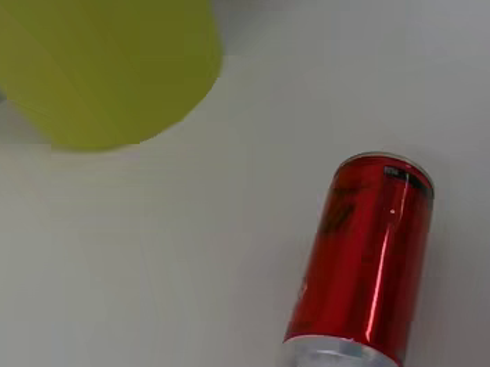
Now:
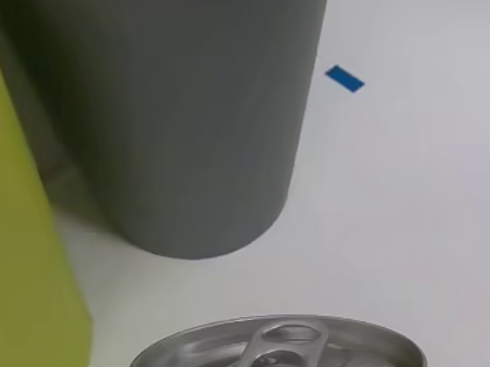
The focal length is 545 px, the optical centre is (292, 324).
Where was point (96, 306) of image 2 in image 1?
[228, 36]
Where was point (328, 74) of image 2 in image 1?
out of view
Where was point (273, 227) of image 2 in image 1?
out of view
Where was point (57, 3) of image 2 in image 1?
out of view
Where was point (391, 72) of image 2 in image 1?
out of view
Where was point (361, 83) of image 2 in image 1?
out of view
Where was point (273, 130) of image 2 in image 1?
out of view
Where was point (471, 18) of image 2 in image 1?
out of view
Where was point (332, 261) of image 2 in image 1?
out of view
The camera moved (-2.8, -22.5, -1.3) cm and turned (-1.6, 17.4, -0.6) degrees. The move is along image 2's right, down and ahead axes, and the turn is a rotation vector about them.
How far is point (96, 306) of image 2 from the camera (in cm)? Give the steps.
Same point in image 1: (228, 36)
Lens distortion: small
Corrected for the turn = (228, 36) rotated by (1.6, -17.4, 0.6) degrees = (49, -12)
Parallax in y = -12 − 306 = -318 px
Pixels from centre = -12 − 324 = -336 px
Depth = (focal length × move down − pixels from centre × move ahead) / parallax = (545 × (-22.5) − (-336) × (-1.3)) / (-318) = (-12262.5 − 436.8) / (-318) = -12699.3 / (-318) = 39.9 cm
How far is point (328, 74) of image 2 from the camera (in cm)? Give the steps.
Same point in image 1: out of view, so can't triangulate
Depth by eye ≈ 52.0 cm
